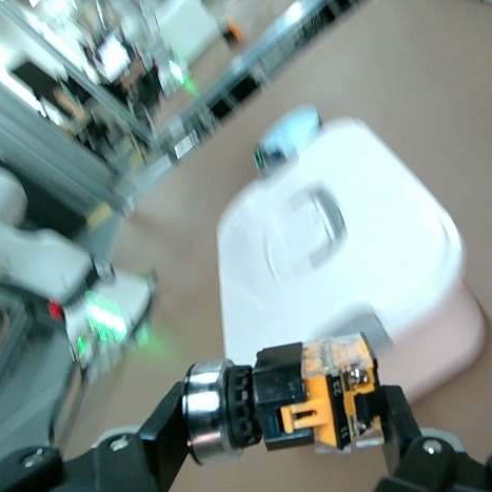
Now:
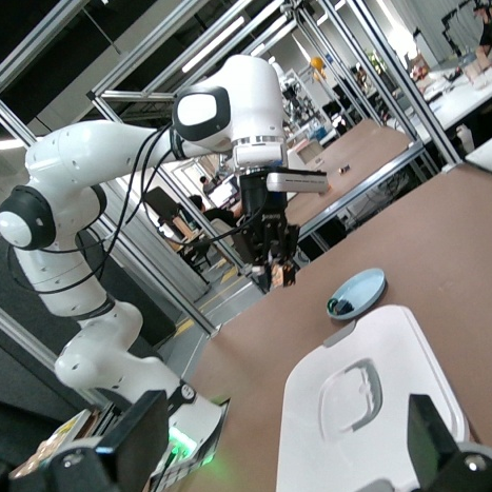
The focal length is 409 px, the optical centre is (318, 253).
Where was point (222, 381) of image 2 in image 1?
[146, 258]
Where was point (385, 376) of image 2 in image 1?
[344, 202]
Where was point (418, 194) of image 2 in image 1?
[346, 25]
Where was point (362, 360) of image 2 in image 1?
[313, 190]
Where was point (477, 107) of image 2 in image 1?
out of view
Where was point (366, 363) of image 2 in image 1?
[317, 192]
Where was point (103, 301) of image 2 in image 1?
out of view
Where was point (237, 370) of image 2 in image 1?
[160, 243]
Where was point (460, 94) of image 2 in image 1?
out of view
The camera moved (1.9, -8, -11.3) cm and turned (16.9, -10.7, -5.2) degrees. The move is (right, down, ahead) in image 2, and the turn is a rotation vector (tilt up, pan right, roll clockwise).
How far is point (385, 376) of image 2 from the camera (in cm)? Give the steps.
Same point in image 1: (344, 202)
Lens distortion: small
Corrected for the turn = (344, 202) rotated by (-16.9, 10.7, 5.2) degrees = (423, 330)
Parallax in y = 330 − 376 = -46 px
Pixels from centre = 330 − 253 = 77 px
Depth = (focal length × move down − pixels from centre × move ahead) / parallax = (409 × (-8) − 77 × (-11.3)) / (-46) = (-3272 − (-870.1)) / (-46) = -2401.9 / (-46) = 52.2 cm
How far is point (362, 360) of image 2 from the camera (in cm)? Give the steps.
Same point in image 1: (313, 190)
Lens distortion: small
Corrected for the turn = (313, 190) rotated by (-16.9, 10.7, 5.2) degrees = (391, 315)
Parallax in y = 315 − 360 = -45 px
Pixels from centre = 315 − 253 = 62 px
Depth = (focal length × move down − pixels from centre × move ahead) / parallax = (409 × (-8) − 62 × (-11.3)) / (-45) = (-3272 − (-700.6)) / (-45) = -2571.4 / (-45) = 57.1 cm
